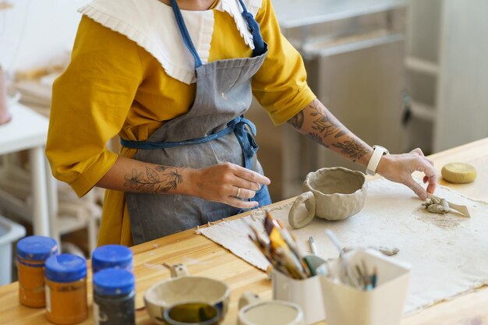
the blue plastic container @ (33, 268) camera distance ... 1.85m.
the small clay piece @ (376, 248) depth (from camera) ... 2.00m.
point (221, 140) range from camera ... 2.21m.
